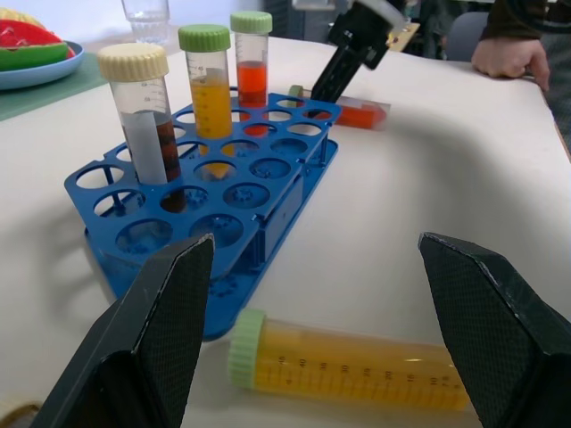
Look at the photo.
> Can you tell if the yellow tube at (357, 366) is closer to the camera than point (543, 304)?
No
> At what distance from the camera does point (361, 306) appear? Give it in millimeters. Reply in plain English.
Its depth is about 198 millimeters.
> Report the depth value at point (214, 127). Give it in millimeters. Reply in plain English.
The camera is 263 millimeters from point (214, 127).
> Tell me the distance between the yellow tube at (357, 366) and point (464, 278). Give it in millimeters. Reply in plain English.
It's about 87 millimeters.
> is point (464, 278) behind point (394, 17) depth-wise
No
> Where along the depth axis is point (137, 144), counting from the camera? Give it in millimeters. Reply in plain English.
The camera is 197 millimeters from point (137, 144).
